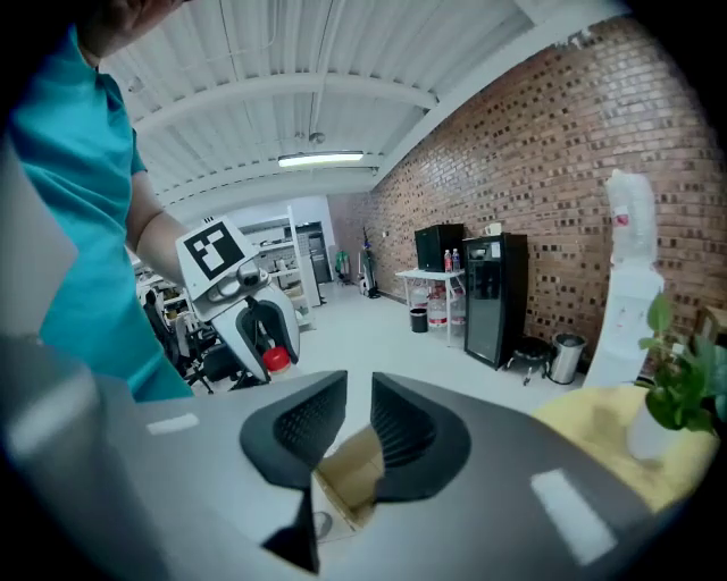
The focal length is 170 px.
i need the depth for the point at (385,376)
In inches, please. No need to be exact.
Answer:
Approximately 4 in
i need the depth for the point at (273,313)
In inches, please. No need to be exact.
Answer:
Approximately 8 in
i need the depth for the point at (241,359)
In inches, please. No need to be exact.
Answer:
Approximately 6 in
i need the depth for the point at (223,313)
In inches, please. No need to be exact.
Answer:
Approximately 6 in
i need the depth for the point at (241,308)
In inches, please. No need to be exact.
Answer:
Approximately 7 in
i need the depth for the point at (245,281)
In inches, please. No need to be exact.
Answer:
Approximately 7 in
